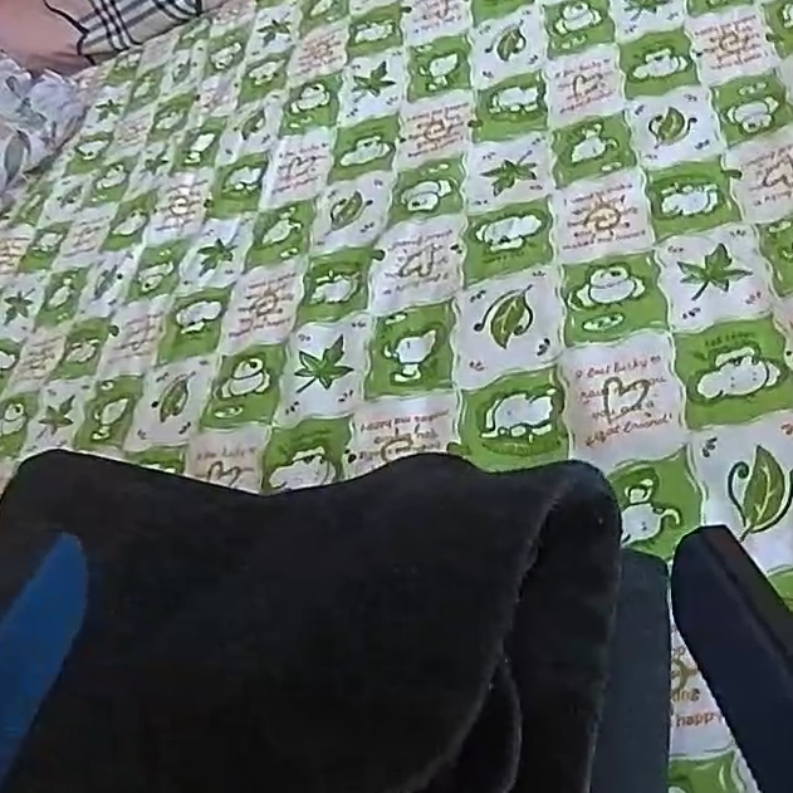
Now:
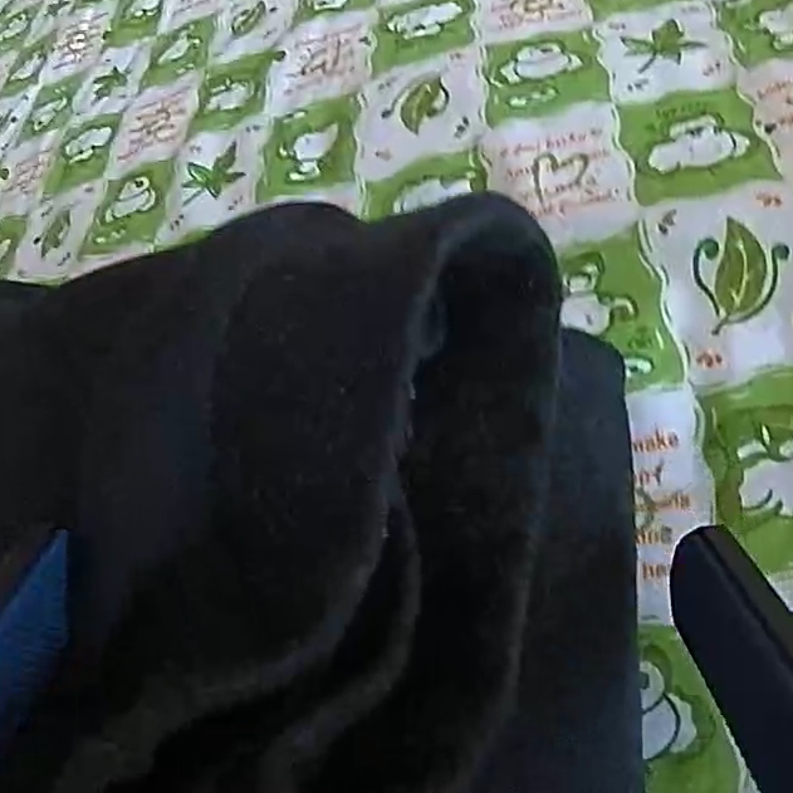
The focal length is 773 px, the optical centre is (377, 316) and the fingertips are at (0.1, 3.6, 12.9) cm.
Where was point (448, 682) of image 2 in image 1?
[542, 788]
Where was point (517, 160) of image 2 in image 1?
[590, 382]
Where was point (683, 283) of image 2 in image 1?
[718, 497]
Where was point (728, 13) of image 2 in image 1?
[770, 238]
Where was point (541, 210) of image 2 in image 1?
[608, 434]
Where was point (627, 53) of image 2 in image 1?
[683, 279]
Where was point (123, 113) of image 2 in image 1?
[231, 290]
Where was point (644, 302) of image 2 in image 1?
[687, 512]
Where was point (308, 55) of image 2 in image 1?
[405, 257]
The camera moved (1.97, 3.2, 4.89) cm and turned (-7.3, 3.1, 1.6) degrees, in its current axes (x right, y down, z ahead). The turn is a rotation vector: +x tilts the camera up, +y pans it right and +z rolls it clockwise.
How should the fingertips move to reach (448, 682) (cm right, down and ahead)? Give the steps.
Same point in image 1: (542, 788)
Lens distortion: too large to triangulate
Depth by eye ≈ 9.9 cm
Right of the camera ≈ 1.0 cm
Down from the camera ≈ 5.1 cm
Offset = (right, down, depth) - fingertips = (1.0, 5.1, 9.9) - (0.1, 3.6, 12.9) = (0.9, 1.5, -3.0) cm
Would the fingertips close on that exact spot? maybe
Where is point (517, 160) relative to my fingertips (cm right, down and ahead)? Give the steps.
Same point in image 1: (590, 382)
Lens distortion: small
Without the rotation = (590, 382) rotated by (7.3, -3.1, -1.6) degrees = (546, 278)
Shift in y = 278 - 160 = 118 px
Pixels from centre = 278 - 316 = -38 px
Depth = (focal length × move down - pixels from centre × move ahead) / shift = (773 × 3.2 - (-38) × 4.89) / 118 = (2473.6 - (-185.82)) / 118 = 2659.42 / 118 = 22.5 cm
Right of the camera ≈ 4.2 cm
Down from the camera ≈ -4.7 cm
Offset = (right, down, depth) - fingertips = (4.2, -4.7, 22.5) - (0.1, 3.6, 12.9) = (4.1, -8.3, 9.6) cm
Would the fingertips close on that exact spot? no
